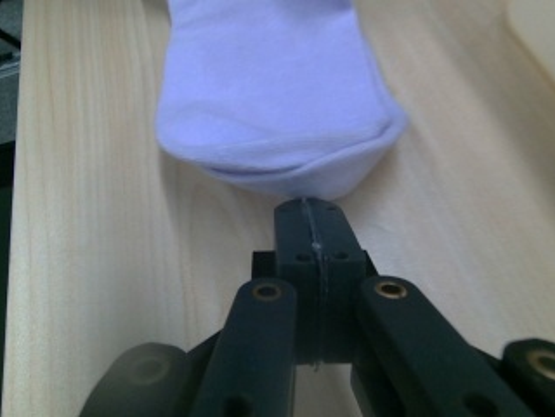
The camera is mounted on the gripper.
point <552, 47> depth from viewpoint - 14 centimeters
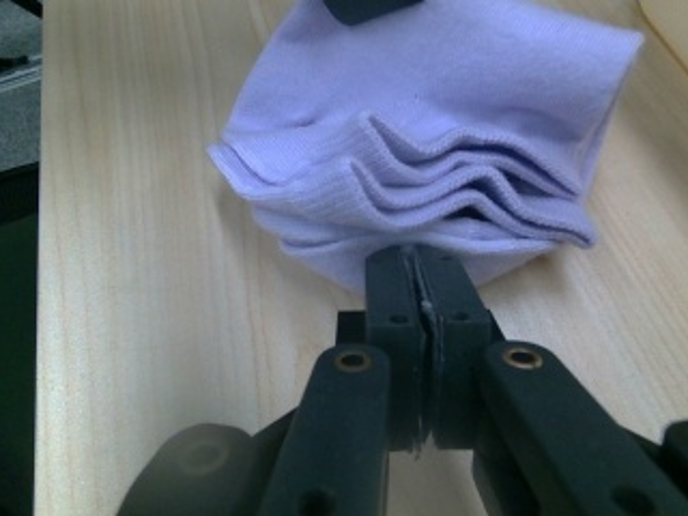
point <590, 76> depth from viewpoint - 10 centimeters
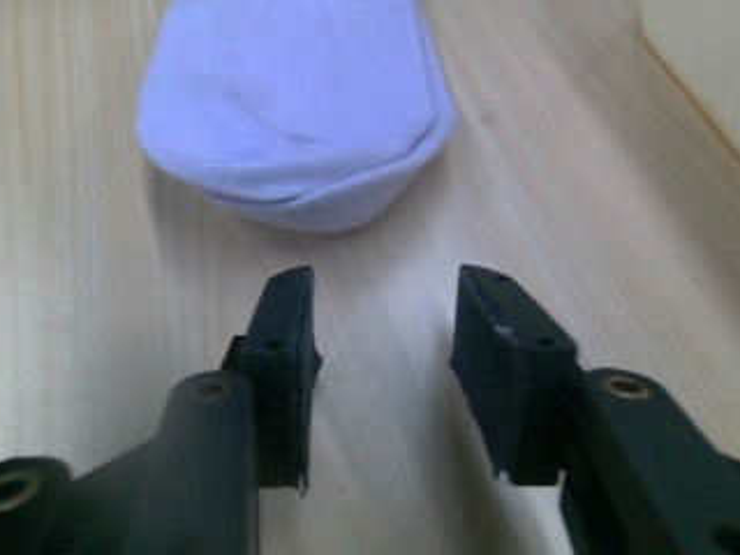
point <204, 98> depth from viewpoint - 13 centimeters
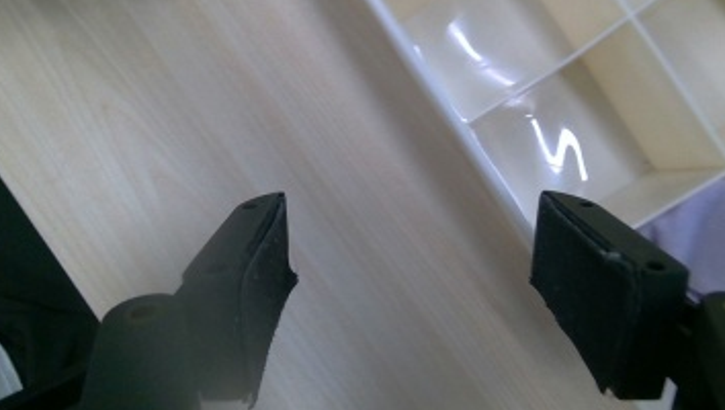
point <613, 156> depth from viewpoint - 18 centimeters
